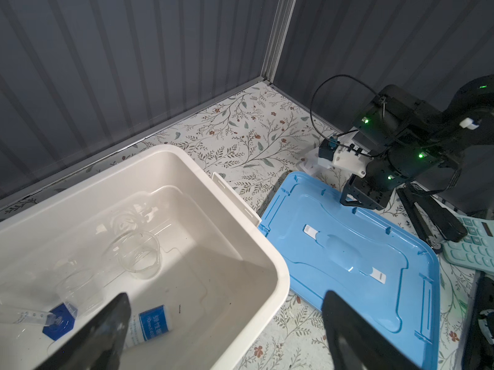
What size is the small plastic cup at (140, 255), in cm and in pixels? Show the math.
Physical size ≈ 7.9 cm
Edge pixels: (130, 232), (151, 277)
Size in the image = sqrt((151 - 130)^2 + (277 - 232)^2) = 50 px
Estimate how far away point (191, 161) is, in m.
0.283
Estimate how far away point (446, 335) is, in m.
0.357
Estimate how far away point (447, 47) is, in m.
0.448
